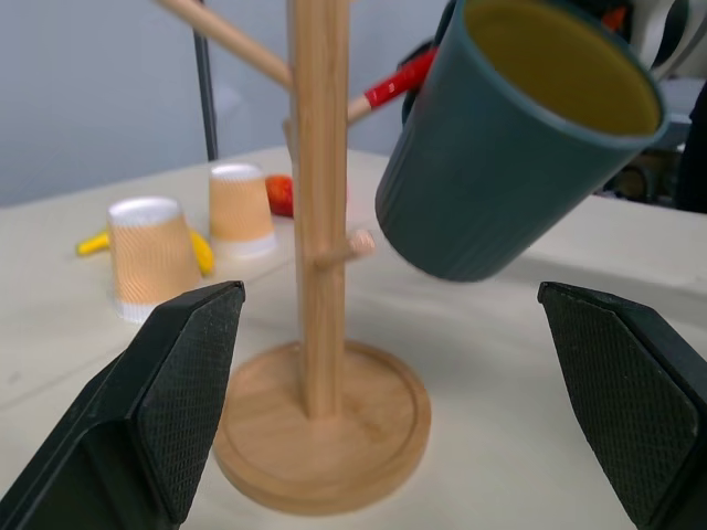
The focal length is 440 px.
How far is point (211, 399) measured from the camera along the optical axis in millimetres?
80

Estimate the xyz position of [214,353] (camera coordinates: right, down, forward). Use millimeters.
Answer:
(-26, 17, 82)

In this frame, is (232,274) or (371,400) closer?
(371,400)

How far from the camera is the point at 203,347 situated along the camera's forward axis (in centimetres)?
7.7

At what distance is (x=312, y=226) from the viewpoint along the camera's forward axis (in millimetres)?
190

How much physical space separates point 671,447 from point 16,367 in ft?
1.21

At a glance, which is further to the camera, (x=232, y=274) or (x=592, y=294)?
(x=232, y=274)

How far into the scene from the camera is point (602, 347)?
7.8 centimetres

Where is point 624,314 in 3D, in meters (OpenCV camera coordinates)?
(0.047, 0.008, 0.075)

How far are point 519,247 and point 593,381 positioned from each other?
0.11 metres

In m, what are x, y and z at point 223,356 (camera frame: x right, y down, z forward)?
(-0.026, 0.018, 0.087)

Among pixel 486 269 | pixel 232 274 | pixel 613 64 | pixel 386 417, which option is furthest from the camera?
pixel 232 274

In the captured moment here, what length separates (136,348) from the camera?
0.07 m

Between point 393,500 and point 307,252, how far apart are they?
0.13 metres

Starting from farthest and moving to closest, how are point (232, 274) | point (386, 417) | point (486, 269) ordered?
point (232, 274), point (386, 417), point (486, 269)

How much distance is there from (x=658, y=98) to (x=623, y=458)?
0.462ft

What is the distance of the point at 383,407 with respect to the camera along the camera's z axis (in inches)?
10.01

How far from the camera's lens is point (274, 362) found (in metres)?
0.28

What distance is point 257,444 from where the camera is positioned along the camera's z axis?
0.23 meters

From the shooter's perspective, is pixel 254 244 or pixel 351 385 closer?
pixel 351 385

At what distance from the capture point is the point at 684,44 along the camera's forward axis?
0.19m

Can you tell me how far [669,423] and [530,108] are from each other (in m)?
0.10

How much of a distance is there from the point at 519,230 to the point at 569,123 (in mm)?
50
